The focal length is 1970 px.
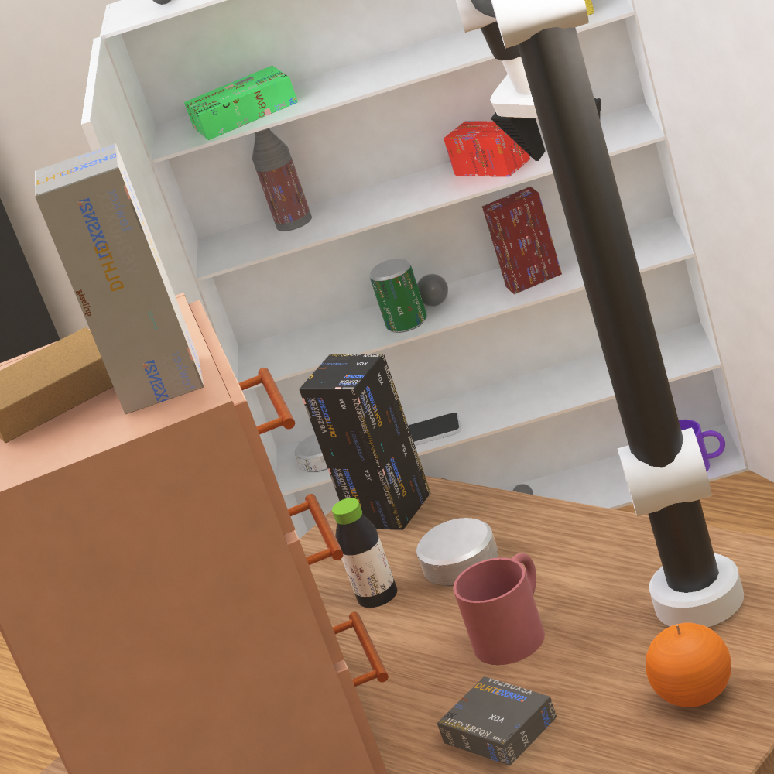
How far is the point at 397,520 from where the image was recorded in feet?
7.342

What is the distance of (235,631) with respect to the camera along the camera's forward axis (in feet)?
5.692

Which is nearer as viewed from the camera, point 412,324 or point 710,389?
point 412,324

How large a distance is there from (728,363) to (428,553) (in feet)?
4.652

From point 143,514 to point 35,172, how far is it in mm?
300

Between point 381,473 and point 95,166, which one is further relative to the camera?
point 381,473

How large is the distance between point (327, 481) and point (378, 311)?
315 millimetres

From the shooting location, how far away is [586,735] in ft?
6.023

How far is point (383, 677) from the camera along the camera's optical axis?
1879 millimetres

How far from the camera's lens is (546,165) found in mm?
3271

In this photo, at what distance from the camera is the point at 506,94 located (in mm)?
2058

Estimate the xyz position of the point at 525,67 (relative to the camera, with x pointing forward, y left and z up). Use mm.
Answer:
(1691, -119, 274)

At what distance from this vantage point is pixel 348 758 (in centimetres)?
181.9

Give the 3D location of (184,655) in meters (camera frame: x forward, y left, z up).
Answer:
(1.732, 0.178, -0.236)

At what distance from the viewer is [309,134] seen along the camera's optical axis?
3368 millimetres

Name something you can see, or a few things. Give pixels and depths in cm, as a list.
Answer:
- box (118, 278): 163.0 cm

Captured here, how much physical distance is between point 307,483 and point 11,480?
186.3 centimetres

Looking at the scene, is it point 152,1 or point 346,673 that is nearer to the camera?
point 346,673
